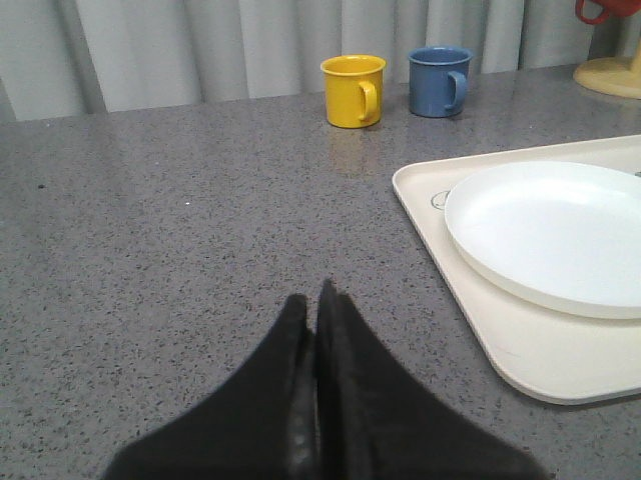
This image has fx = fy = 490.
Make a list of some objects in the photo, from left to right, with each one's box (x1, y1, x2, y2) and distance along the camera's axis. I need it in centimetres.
yellow mug: [320, 55, 386, 128]; 55.4 cm
beige tray: [393, 135, 641, 404]; 28.3 cm
blue mug: [408, 46, 473, 117]; 57.0 cm
white plate: [445, 161, 641, 319]; 37.5 cm

